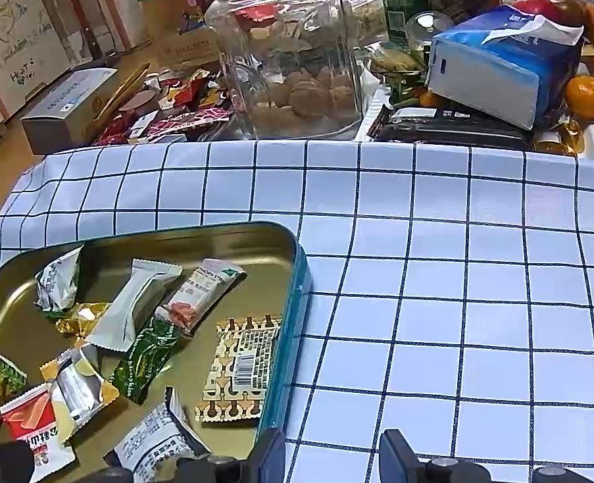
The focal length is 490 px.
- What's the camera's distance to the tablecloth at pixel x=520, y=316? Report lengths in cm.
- 27.0 cm.
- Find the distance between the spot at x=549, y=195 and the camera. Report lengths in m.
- 0.324 m.
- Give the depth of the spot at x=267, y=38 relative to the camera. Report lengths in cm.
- 40.0 cm.
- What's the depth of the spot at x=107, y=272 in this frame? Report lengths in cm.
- 39.3 cm.
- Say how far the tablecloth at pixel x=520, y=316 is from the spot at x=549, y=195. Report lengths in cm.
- 10.8 cm.
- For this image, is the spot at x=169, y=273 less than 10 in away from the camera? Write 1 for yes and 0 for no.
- 0
